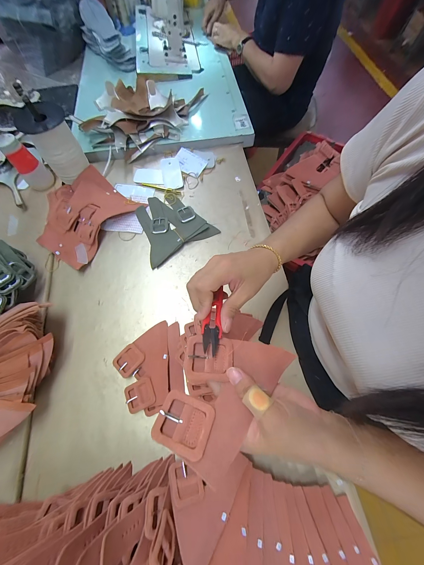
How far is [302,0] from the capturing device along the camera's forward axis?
569 mm

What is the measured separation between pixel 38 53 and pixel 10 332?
3.307 feet

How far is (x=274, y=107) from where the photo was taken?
77.7cm

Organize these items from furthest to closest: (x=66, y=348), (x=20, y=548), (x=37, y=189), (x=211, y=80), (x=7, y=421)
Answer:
(x=211, y=80)
(x=37, y=189)
(x=66, y=348)
(x=7, y=421)
(x=20, y=548)

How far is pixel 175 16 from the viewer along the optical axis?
2.226 ft

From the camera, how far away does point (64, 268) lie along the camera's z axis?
47.7cm

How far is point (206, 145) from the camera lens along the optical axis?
62.2 centimetres

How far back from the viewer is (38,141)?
1.405ft

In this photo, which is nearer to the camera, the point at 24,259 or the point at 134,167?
the point at 24,259

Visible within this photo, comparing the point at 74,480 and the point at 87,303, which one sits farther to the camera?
the point at 87,303

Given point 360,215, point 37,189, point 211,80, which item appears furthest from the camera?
point 211,80

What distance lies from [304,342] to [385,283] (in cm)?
23.5

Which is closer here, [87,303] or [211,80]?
[87,303]

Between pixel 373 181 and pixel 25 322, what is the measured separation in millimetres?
506

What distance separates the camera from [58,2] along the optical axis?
26.70 inches

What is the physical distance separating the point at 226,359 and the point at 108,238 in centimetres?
43.5

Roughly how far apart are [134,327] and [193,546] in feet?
1.075

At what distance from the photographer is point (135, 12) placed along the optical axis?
87.2 cm

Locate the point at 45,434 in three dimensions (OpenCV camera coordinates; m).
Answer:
(-0.293, 0.267, 0.374)

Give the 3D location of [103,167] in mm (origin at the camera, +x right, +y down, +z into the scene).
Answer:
(-319, -339, 620)

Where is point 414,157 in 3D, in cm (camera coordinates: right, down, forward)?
(16.7, -10.4, 18.0)

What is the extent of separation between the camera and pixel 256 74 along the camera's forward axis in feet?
2.435

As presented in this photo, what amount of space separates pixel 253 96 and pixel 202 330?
91.5 cm
